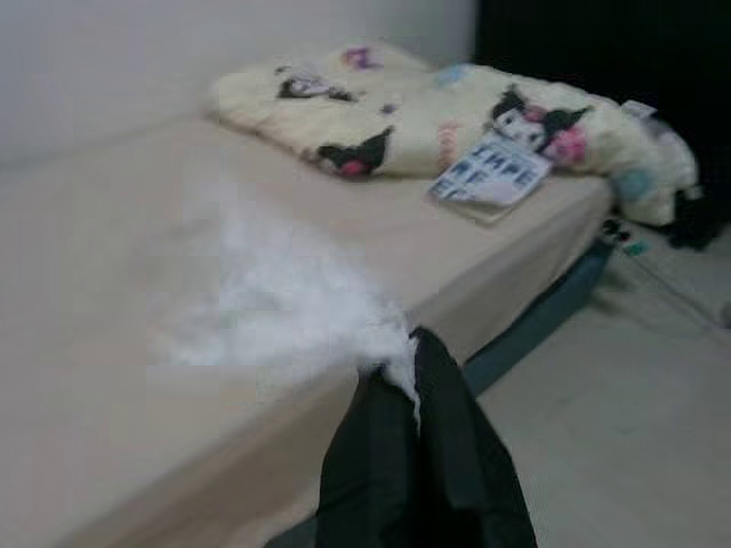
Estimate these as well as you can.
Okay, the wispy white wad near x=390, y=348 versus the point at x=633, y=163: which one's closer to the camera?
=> The wispy white wad near x=390, y=348
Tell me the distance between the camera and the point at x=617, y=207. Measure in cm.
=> 99.9 cm
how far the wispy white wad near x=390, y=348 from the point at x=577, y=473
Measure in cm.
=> 100.6 cm
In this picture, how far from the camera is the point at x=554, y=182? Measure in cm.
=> 90.4 cm
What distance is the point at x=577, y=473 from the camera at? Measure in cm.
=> 92.3 cm
